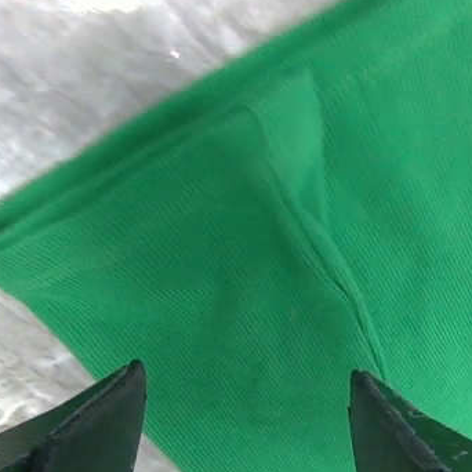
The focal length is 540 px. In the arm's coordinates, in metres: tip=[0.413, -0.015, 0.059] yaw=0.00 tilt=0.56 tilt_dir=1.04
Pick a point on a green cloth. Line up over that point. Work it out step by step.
Green cloth: pixel (380, 269)
Spot straight below the gripper: (213, 319)
Gap right in the image ≈ 0.062 m
Gap up in the image ≈ 0.013 m
Image right, in the arm's axes = (cos(yaw), sin(yaw)) = (cos(0.00), sin(0.00)) = (1.000, 0.000)
Image up, in the arm's axes = (-sin(yaw), cos(yaw)) = (0.000, 1.000)
Move = gap right * image right + gap up * image up = 0.062 * (1.000, 0.000) + 0.013 * (0.000, 1.000) = (0.062, 0.013) m
New position = tip + move = (0.413, -0.015) + (0.062, 0.013) = (0.475, -0.002) m
Distance to move = sqrt(0.062^2 + 0.013^2) = 0.063 m
Lined up before the move (within 0.02 m)? 0.063 >= 0.02, so no
